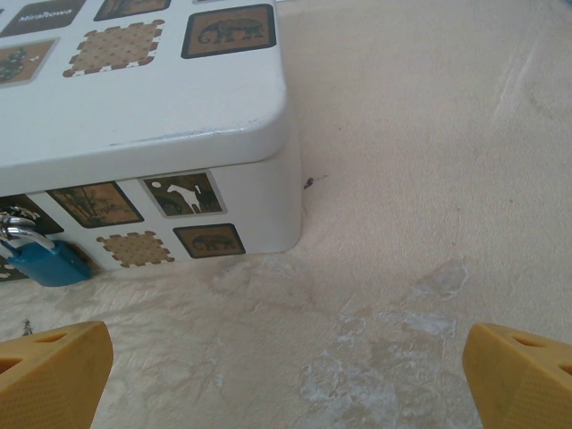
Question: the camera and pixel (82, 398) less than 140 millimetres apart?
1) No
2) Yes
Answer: 2) Yes

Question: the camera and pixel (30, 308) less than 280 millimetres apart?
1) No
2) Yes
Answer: 2) Yes

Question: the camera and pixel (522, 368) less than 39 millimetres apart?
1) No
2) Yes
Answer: 1) No

